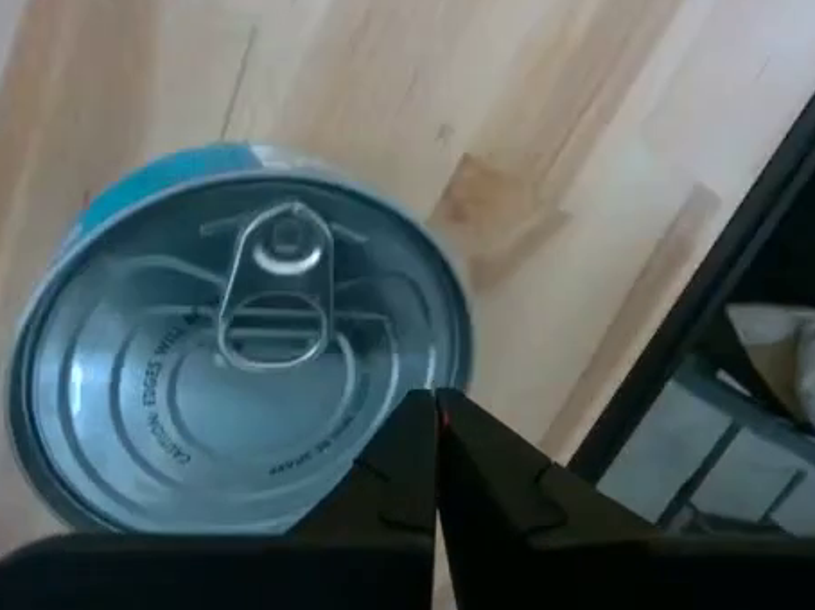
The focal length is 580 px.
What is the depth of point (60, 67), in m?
0.102
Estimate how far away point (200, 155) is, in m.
0.108
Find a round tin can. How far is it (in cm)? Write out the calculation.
Location: (246, 311)
Edge pixels: (37, 487), (389, 204)
Span in pixels = sqrt((389 - 37)^2 + (487 - 204)^2) = 452 px
Actual span ≈ 7.7 cm
Depth = focal length * actual span / span in pixels = 580 * 7.7 / 452 = 9.9 cm
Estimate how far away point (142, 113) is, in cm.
11.0
